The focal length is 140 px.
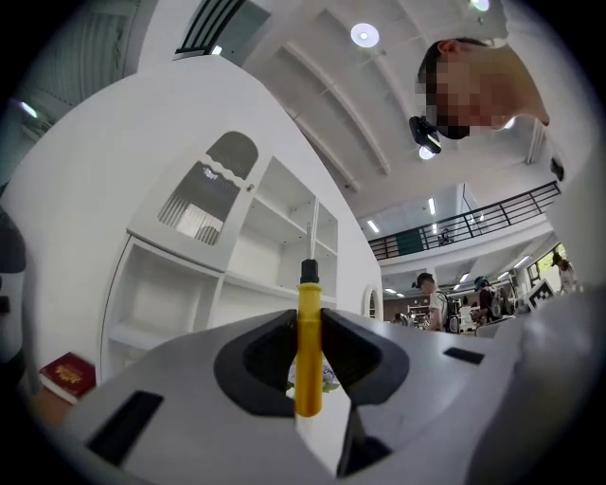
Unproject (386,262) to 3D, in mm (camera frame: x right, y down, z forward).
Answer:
(2419, 648, 4000)

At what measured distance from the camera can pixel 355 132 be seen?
399.6cm

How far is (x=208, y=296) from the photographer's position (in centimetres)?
39.2

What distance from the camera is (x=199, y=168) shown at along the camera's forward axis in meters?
0.38

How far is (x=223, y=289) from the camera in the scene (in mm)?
609

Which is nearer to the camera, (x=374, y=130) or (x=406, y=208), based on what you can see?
(x=374, y=130)

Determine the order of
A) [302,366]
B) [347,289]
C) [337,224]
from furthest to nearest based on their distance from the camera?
[347,289]
[337,224]
[302,366]

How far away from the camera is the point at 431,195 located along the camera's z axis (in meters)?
3.69

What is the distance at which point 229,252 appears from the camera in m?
0.41

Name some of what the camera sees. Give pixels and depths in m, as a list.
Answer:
- yellow-handled screwdriver (308, 312): 0.099 m

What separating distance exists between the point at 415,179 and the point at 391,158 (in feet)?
3.85

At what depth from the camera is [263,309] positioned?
741 millimetres

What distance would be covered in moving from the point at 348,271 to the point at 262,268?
106.6 cm

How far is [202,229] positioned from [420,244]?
4.92 m

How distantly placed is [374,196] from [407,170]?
1.68 meters

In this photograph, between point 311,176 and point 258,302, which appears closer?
point 258,302

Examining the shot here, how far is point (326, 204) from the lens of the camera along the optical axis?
1572mm

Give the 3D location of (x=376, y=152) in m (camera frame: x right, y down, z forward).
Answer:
(2.487, -3.227, 4.360)
